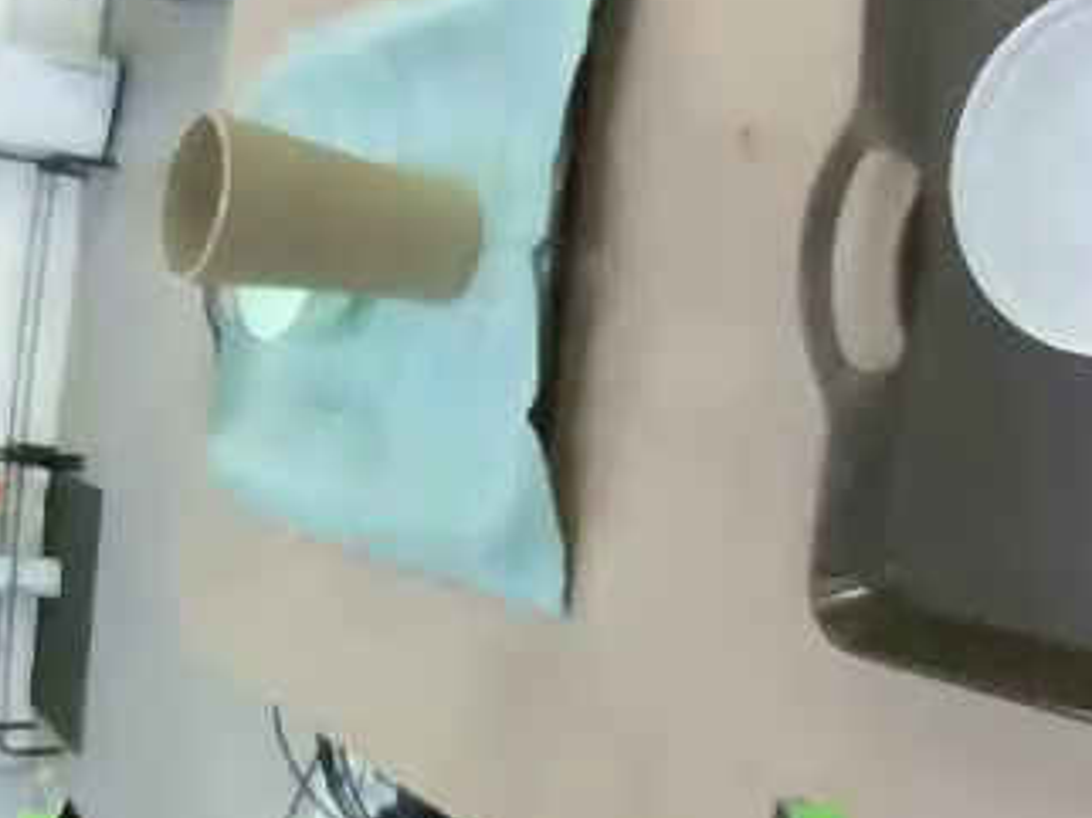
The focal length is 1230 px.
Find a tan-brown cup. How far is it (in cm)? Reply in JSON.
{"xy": [266, 208], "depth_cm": 56.8}
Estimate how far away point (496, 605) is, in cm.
64.3
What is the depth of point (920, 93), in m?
0.415
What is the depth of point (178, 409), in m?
3.300
